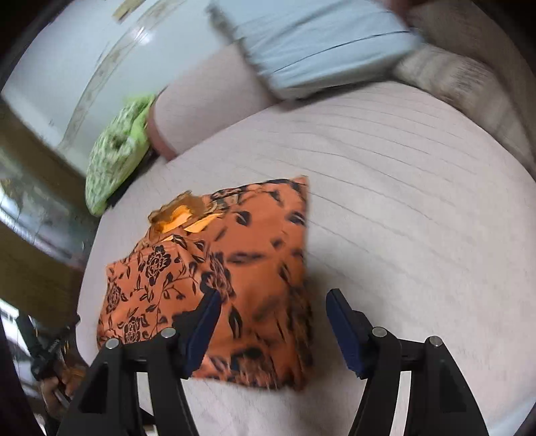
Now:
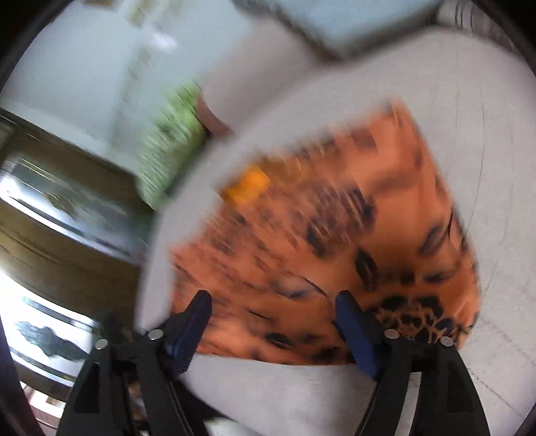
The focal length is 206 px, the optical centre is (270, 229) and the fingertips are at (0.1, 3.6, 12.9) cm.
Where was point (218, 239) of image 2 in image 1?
[142, 261]
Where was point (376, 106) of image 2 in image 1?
[292, 160]
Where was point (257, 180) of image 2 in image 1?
[180, 216]
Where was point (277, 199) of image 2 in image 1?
[191, 237]
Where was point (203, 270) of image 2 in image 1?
[129, 286]
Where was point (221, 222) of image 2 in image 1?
[147, 246]
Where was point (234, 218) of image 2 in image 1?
[156, 245]
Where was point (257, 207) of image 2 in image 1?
[175, 240]
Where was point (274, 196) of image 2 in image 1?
[189, 234]
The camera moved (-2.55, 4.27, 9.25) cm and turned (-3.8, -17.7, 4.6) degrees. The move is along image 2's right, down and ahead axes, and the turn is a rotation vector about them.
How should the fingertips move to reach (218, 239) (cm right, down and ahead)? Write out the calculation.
In image 1: (142, 261)
Lens distortion: too large to triangulate
Depth ≈ 27.6 cm
Right of the camera ≈ -7.2 cm
Down from the camera ≈ 1.4 cm
Offset = (right, down, depth) − fingertips = (-7.2, 1.4, 27.6) − (0.1, 3.6, 12.9) = (-7.3, -2.2, 14.7) cm
Would closing now pinch that exact spot? no
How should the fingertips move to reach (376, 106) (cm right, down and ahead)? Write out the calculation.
In image 1: (292, 160)
Lens distortion: too large to triangulate
Depth ≈ 21.9 cm
Right of the camera ≈ 14.5 cm
Down from the camera ≈ -17.0 cm
Offset = (right, down, depth) − fingertips = (14.5, -17.0, 21.9) − (0.1, 3.6, 12.9) = (14.4, -20.6, 9.0) cm
Would closing now pinch that exact spot? no
